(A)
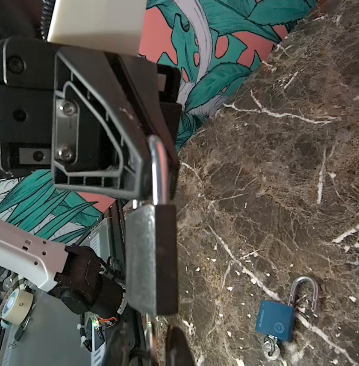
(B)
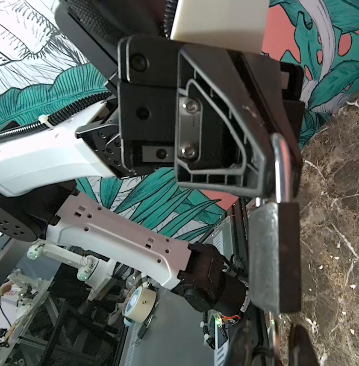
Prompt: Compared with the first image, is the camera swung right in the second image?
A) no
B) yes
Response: A) no

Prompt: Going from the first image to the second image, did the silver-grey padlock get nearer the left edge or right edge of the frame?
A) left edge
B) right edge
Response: B) right edge

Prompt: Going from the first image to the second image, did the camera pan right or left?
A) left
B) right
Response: A) left

